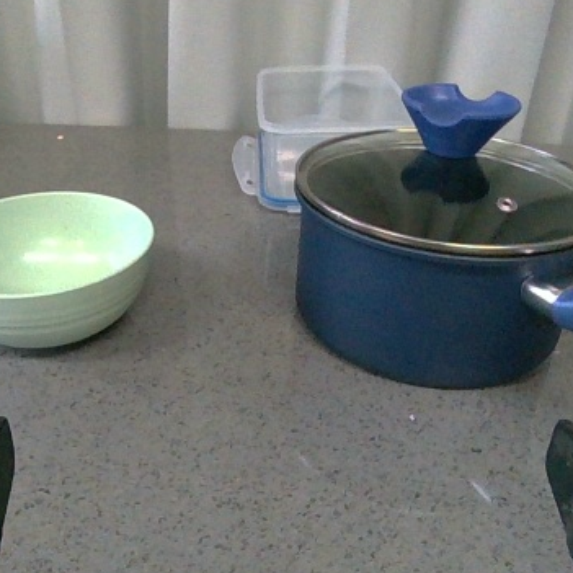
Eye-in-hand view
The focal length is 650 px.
Side to side, the width of the blue knob @ 454,126 is about 4.8 cm.
The green bowl @ 38,270 appears at a camera distance of 44.3 cm.
From the lens, the blue knob @ 454,126 is about 33.6 cm away.
